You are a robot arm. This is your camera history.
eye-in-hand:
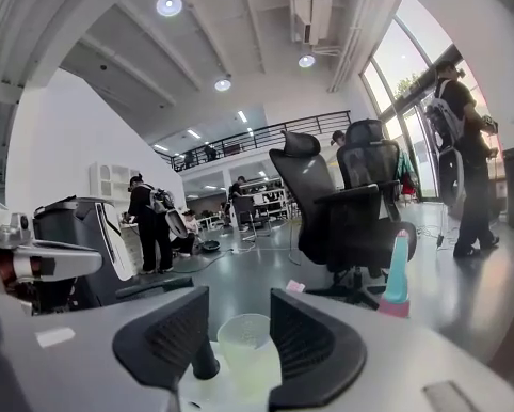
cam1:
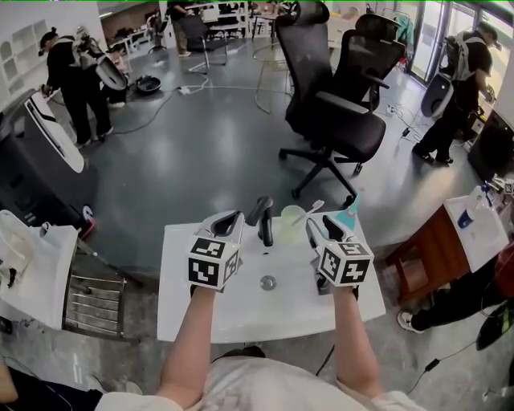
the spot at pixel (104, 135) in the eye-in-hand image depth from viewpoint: 2.0m
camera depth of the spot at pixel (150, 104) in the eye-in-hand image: 5.0m
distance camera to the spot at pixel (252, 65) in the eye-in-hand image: 4.8m
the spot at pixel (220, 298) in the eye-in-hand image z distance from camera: 1.3m
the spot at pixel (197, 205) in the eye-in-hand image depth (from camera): 7.2m
